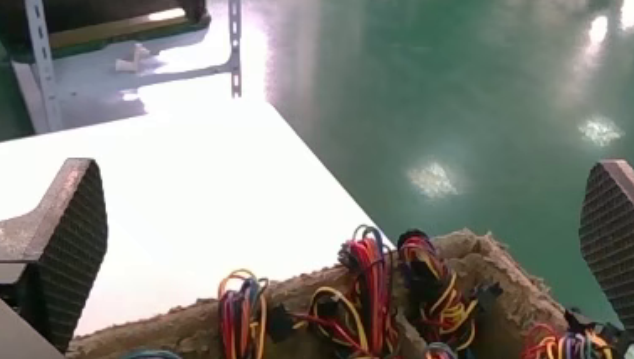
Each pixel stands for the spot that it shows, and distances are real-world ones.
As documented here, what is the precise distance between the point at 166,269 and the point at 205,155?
219 mm

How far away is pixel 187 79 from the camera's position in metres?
1.921

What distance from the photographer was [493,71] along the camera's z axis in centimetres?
248.8

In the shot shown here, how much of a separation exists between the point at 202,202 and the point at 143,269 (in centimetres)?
13.0

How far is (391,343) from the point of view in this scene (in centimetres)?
43.7

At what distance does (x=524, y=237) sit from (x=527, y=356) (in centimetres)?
144.6

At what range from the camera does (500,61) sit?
8.303 ft

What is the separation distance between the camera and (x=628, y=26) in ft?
9.067

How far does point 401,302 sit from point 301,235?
0.424m

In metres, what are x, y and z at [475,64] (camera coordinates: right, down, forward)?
(0.542, -0.397, 2.515)

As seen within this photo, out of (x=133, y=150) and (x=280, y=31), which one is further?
(x=280, y=31)

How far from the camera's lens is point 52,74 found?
166.9 cm

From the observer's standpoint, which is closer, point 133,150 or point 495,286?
point 495,286

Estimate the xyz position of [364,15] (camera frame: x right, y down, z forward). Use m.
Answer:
(0.183, -0.637, 2.820)

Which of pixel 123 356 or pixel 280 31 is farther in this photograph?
pixel 280 31

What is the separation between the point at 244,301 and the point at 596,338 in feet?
0.633

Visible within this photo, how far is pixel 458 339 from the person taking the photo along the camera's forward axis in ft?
1.517

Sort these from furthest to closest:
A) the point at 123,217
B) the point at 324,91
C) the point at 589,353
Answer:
the point at 324,91
the point at 123,217
the point at 589,353

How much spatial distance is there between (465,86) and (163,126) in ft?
5.060

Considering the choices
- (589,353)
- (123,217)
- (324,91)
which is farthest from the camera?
(324,91)

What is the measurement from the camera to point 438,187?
1.985 meters

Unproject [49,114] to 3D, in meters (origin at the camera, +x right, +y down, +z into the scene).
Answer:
(-0.636, -0.154, 1.709)

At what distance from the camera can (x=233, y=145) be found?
102.1cm
